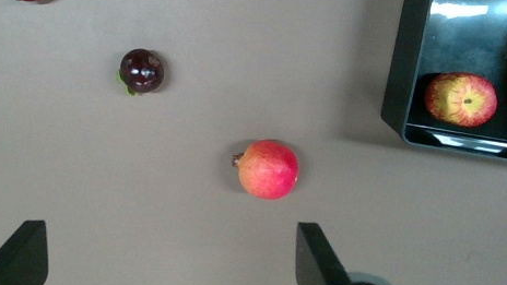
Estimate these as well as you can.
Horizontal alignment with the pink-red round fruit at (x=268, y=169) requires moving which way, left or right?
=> right
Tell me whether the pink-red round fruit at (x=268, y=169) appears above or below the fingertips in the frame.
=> above
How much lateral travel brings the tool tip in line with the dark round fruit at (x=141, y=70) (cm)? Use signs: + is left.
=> 6.5
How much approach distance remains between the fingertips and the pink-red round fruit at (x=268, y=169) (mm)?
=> 373
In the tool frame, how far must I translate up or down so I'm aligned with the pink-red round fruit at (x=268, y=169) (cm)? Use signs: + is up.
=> -8.0
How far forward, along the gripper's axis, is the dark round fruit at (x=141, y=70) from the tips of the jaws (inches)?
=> 15.8
